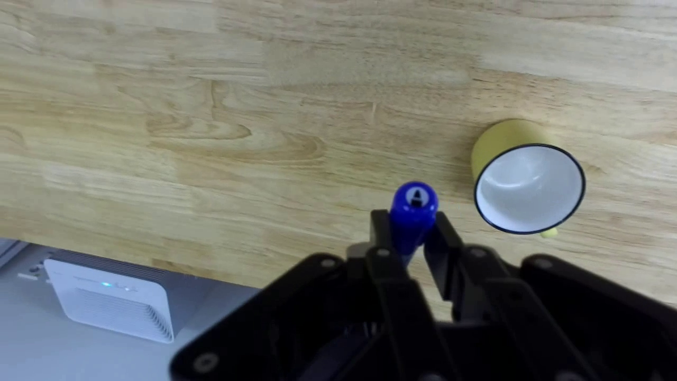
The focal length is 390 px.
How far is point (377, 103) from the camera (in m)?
0.434
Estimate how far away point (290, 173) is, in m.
0.501
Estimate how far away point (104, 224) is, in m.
0.609
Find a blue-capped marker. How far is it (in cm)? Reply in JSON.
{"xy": [414, 201], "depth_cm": 15.0}
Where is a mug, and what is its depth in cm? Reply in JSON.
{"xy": [527, 173], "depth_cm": 42.2}
